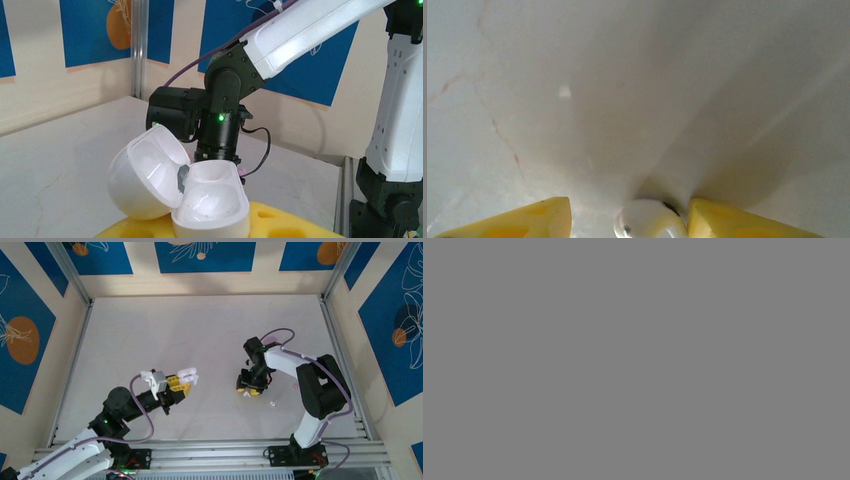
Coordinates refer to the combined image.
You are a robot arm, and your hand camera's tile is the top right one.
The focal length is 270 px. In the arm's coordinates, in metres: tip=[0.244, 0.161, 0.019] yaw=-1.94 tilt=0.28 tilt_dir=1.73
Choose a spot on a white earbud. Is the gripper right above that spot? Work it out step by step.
White earbud: at (645, 224)
Spot straight below the gripper: (629, 211)
Gap right in the picture ≈ 0.006 m
Gap up in the picture ≈ -0.001 m
Picture right, in the arm's axes = (cos(yaw), sin(yaw)) = (cos(-1.94), sin(-1.94)) = (-0.361, -0.933)
Picture up, in the arm's axes = (-sin(yaw), cos(yaw)) = (0.933, -0.361)
Move = gap right * picture right + gap up * picture up = 0.006 * (-0.361, -0.933) + (-0.001) * (0.933, -0.361) = (-0.003, -0.005) m
Goal = tip + move = (0.244, 0.161) + (-0.003, -0.005) = (0.241, 0.156) m
Distance to move = sqrt((-0.003)^2 + (-0.005)^2) = 0.006 m
Lined up (within 0.02 m)? 0.006 < 0.02, so yes
